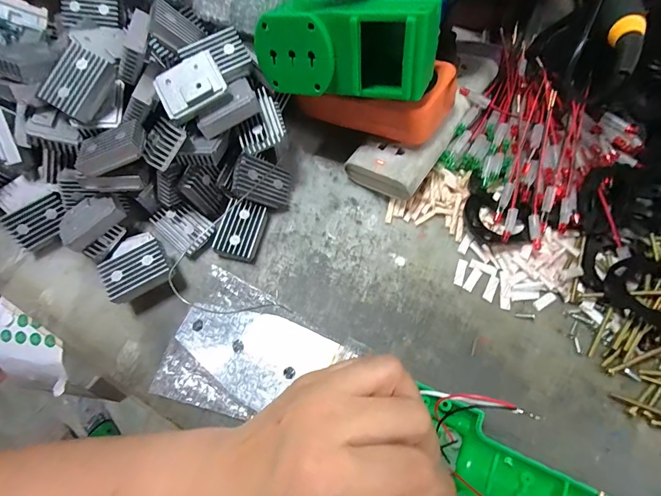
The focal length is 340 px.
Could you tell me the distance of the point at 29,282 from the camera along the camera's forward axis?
274mm

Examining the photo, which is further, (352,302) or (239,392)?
(352,302)

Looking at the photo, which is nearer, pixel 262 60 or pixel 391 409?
pixel 391 409

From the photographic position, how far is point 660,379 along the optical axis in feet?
0.776

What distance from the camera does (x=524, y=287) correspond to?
261mm

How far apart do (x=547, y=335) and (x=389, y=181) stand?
163 millimetres

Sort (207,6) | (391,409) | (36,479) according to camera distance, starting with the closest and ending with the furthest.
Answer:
(391,409) → (36,479) → (207,6)

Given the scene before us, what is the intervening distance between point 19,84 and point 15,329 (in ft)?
0.598

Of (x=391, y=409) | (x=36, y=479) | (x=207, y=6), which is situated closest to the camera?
(x=391, y=409)

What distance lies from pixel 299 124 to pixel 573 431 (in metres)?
0.315

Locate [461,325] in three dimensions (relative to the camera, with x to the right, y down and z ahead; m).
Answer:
(0.098, 0.058, 0.257)

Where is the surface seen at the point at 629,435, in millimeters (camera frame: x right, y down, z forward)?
(198, 125, 228)

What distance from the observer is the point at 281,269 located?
27.6 centimetres

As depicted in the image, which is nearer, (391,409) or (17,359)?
(391,409)

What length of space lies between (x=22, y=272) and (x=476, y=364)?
1.183 feet

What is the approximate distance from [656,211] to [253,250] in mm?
331

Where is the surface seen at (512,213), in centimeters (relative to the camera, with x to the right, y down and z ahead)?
(13.9, -2.6, 26.1)

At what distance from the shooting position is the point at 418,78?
0.218 meters

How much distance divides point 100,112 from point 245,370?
0.696 feet

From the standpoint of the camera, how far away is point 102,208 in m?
0.255

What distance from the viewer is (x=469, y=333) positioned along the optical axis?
254 millimetres

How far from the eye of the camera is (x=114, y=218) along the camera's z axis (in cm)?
26.2

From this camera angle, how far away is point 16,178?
0.281m
